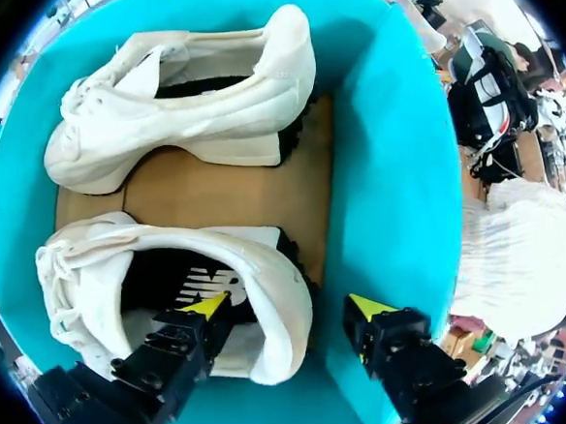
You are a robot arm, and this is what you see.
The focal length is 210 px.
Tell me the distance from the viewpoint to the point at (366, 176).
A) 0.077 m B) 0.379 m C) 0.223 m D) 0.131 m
D)
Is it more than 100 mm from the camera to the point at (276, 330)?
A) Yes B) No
B)
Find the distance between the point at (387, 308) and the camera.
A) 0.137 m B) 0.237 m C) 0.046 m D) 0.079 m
D)
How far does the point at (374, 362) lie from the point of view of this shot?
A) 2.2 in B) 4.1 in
A)
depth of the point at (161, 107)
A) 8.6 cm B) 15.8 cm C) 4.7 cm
A)
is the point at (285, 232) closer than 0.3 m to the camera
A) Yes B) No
A)
